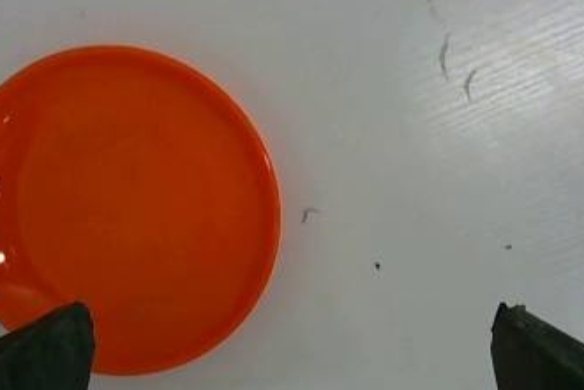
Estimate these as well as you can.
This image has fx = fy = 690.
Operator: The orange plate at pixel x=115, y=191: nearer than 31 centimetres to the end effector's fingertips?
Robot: Yes
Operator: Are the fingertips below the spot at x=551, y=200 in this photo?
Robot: Yes
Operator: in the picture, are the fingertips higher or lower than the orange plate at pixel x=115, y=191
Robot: Lower
